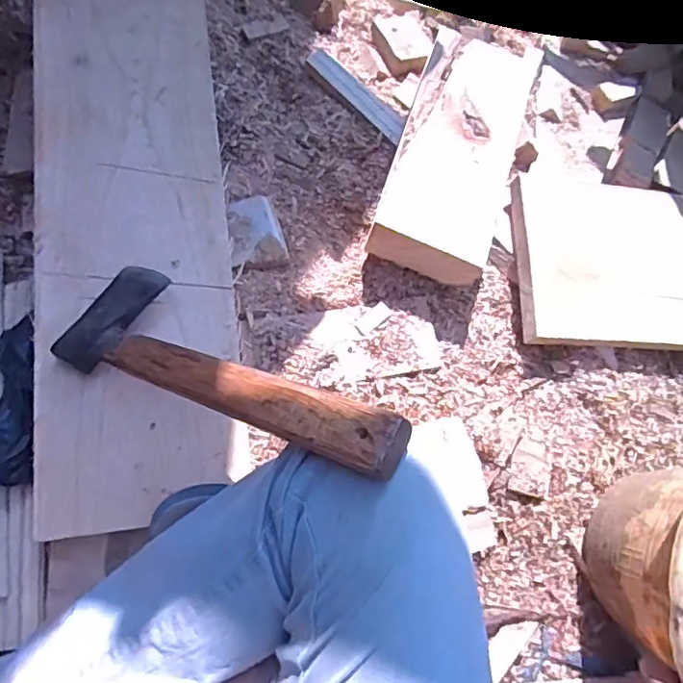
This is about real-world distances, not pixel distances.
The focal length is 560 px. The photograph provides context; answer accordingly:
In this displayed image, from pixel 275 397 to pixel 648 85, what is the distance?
799 millimetres

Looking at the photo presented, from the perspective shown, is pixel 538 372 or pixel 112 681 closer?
pixel 112 681

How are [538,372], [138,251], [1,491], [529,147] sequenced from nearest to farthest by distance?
[1,491], [138,251], [538,372], [529,147]

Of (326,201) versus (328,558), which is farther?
(326,201)

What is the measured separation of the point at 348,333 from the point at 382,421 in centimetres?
24.6

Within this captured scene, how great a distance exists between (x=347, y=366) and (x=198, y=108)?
0.324 meters

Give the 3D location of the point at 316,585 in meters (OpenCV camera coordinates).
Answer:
(-0.016, 0.153, 0.352)

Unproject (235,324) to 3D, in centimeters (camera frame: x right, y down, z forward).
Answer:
(-10.3, -1.6, 54.1)

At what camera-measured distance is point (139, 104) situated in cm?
60.0

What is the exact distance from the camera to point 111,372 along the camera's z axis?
1.665 feet

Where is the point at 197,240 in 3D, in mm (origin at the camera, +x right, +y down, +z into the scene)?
(-144, -101, 560)

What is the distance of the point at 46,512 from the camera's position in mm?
463

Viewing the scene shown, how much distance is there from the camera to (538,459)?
580mm

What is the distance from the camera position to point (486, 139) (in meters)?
0.595

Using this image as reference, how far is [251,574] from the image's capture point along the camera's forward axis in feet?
1.228

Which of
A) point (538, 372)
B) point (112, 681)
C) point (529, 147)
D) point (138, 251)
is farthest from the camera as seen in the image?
point (529, 147)

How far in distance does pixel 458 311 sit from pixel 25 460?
0.440 meters

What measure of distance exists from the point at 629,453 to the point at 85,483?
21.59 inches

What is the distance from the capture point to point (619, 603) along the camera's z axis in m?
0.510

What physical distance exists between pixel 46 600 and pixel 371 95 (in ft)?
2.027

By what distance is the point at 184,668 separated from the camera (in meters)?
0.398

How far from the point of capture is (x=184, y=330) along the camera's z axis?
535 millimetres
